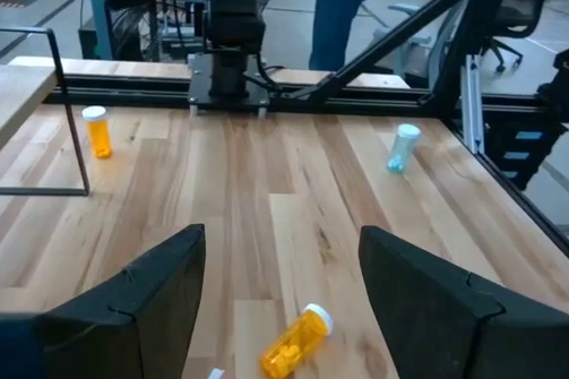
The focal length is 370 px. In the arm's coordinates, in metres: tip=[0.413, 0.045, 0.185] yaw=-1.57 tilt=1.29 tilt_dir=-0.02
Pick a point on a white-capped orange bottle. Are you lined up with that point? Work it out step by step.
White-capped orange bottle: pixel (294, 345)
Where the gripper would land if lowered vertically: below the picture
Error right in the picture ≈ 0.031 m
Error up in the picture ≈ 0.077 m
Picture right, in the arm's axes = (cos(yaw), sin(yaw)) = (cos(-1.57), sin(-1.57)) = (0.001, -1.000)
Picture up, in the arm's axes = (-sin(yaw), cos(yaw)) = (1.000, 0.001)
Move = error right × picture right + error up × picture up = 0.031 × (0.001, -1.000) + 0.077 × (1.000, 0.001) = (0.077, -0.031) m
Target = tip + move = (0.413, 0.045) + (0.077, -0.031) = (0.490, 0.014) m
Length of the move = √(0.077² + (-0.031)²) = 0.083 m
Lined up (within 0.02 m)? 0.083 ≥ 0.02, so no
